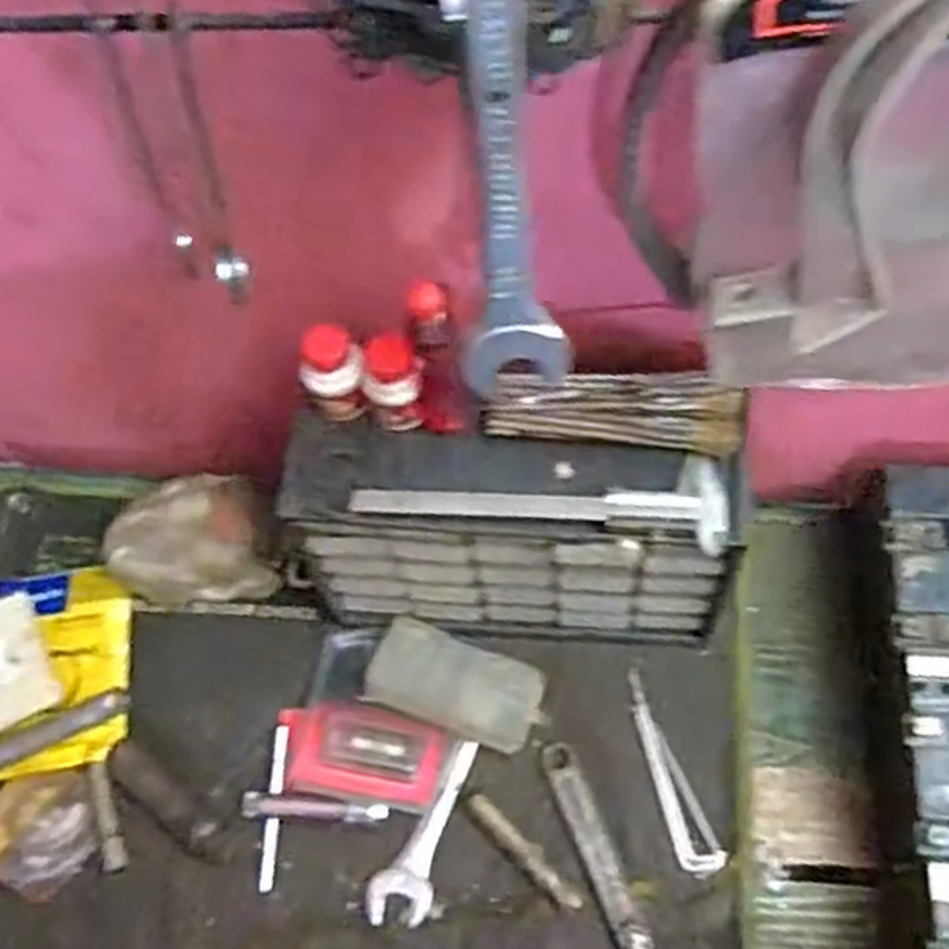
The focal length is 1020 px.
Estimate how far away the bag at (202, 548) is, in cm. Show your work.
Edge pixels: (102, 540), (271, 539)
Actual size across the line of sight ≈ 13.9 cm
Size in the image = sqrt((271 - 102)^2 + (540 - 539)^2) = 169 px
Depth = focal length * actual size / size in the image = 1020 * 13.9 / 169 = 83.9 cm
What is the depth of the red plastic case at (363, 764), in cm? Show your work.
Edge pixels: (278, 723), (448, 750)
Actual size across the line of sight ≈ 13.1 cm
Size in the image = sqrt((448 - 278)^2 + (750 - 723)^2) = 172 px
Depth = focal length * actual size / size in the image = 1020 * 13.1 / 172 = 77.7 cm
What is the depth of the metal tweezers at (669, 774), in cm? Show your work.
Edge pixels: (628, 674), (723, 868)
Actual size across the line of sight ≈ 16.4 cm
Size in the image = sqrt((723 - 628)^2 + (868 - 674)^2) = 216 px
Depth = focal length * actual size / size in the image = 1020 * 16.4 / 216 = 77.4 cm
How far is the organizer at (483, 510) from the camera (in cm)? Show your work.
Edge pixels: (277, 510), (736, 561)
Actual size across the line of sight ≈ 33.5 cm
Size in the image = sqrt((736 - 277)^2 + (561 - 510)^2) = 462 px
Depth = focal length * actual size / size in the image = 1020 * 33.5 / 462 = 74.0 cm
